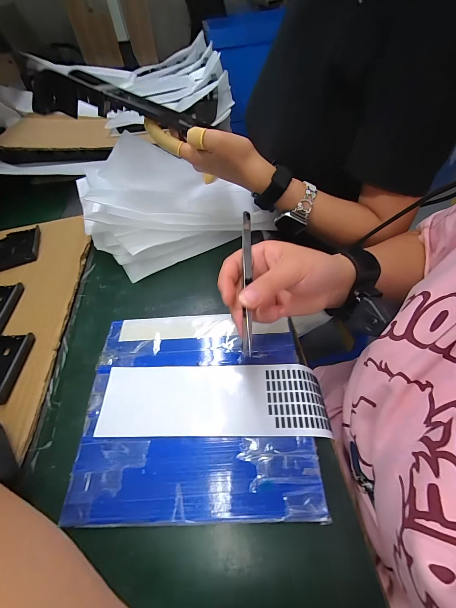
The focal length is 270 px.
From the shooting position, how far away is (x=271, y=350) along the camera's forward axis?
0.940 feet

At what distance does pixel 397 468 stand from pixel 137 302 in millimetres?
305

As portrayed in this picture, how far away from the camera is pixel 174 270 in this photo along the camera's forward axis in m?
0.38

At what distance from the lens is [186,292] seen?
35.4 cm

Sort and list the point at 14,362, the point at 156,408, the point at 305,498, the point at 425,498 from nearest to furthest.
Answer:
the point at 425,498 < the point at 305,498 < the point at 156,408 < the point at 14,362

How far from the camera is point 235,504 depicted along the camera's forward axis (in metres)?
0.21

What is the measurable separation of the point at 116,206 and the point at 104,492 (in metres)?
0.30

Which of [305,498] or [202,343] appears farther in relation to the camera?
[202,343]

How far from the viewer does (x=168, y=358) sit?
287 mm

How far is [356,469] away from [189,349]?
18.9cm

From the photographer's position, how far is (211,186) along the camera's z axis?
465 millimetres

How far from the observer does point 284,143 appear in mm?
414

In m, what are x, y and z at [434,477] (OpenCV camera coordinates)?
(0.103, 0.086, 0.134)

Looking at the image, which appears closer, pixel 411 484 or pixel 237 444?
pixel 411 484

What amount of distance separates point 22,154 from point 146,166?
302 mm

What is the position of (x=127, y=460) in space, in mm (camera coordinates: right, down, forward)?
(-85, 133, 229)

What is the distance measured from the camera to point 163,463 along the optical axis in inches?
8.94

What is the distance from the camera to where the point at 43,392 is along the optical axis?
0.27m

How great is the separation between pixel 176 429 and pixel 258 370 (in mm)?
92

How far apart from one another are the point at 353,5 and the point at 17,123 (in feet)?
2.16

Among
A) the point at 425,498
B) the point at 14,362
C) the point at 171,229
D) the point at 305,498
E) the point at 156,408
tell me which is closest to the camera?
the point at 425,498

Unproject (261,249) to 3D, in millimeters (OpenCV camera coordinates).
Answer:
(31, -49, 244)
